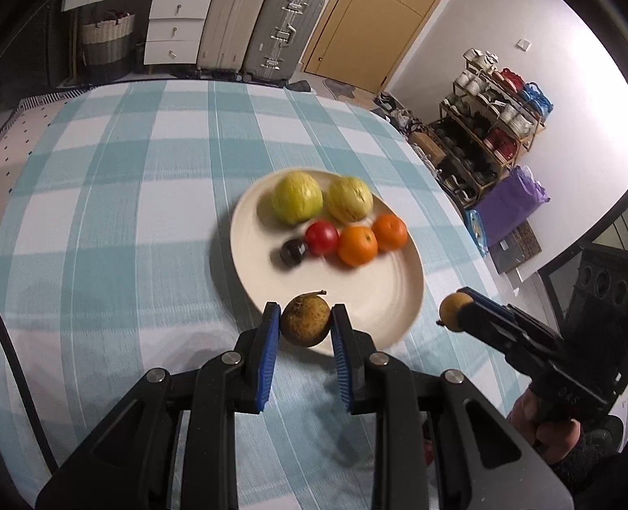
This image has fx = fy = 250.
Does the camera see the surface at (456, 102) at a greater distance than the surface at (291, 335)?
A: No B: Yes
B
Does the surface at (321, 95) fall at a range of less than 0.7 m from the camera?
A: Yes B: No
B
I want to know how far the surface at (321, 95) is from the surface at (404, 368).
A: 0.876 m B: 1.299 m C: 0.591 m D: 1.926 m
D
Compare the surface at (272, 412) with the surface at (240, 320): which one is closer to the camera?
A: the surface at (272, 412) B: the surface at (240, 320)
A
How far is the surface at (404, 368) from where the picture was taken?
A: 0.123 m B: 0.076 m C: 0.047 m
B
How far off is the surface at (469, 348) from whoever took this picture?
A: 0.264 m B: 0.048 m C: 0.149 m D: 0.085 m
A
